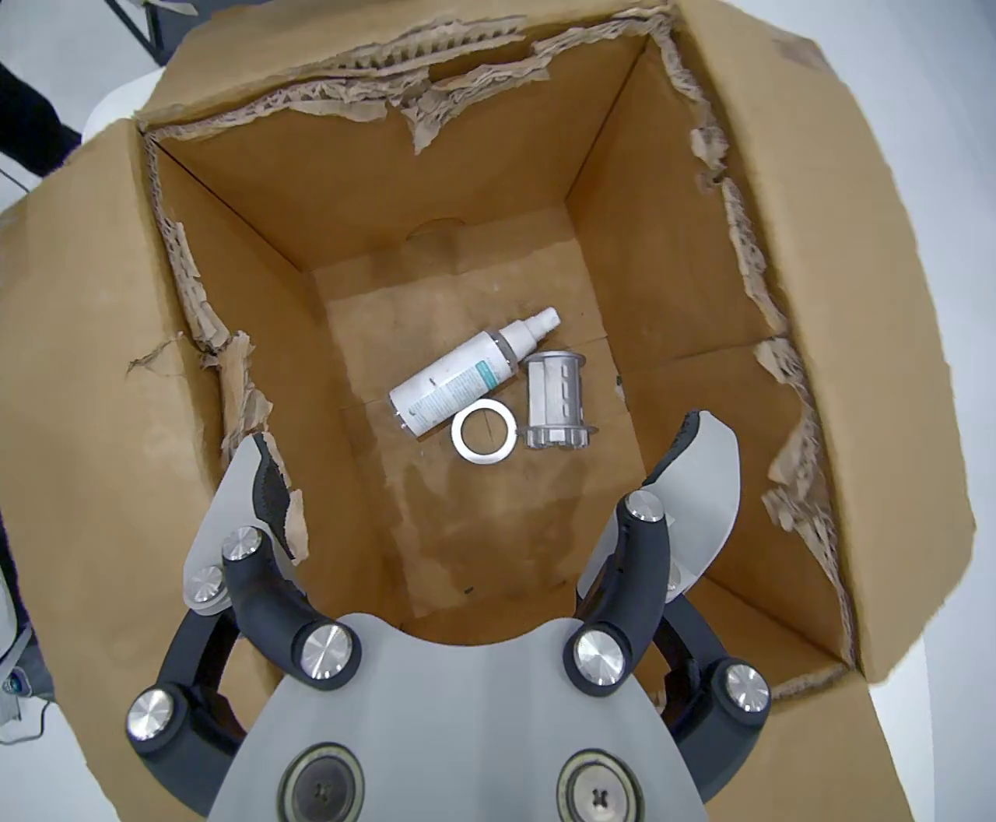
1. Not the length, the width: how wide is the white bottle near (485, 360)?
~3.9 centimetres.
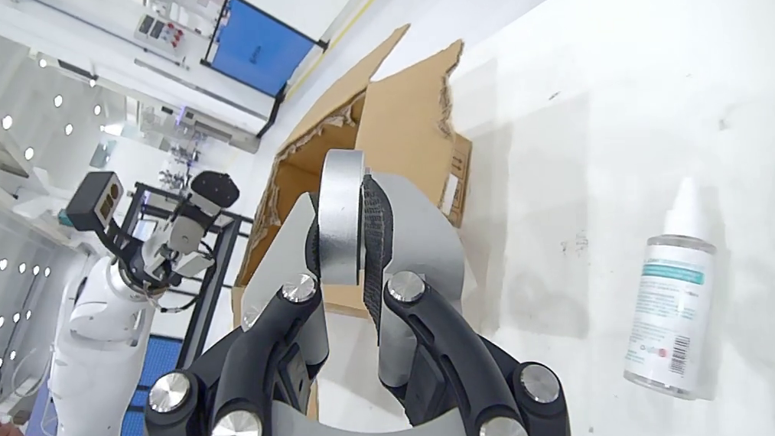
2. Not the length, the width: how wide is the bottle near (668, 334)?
~4.2 centimetres.
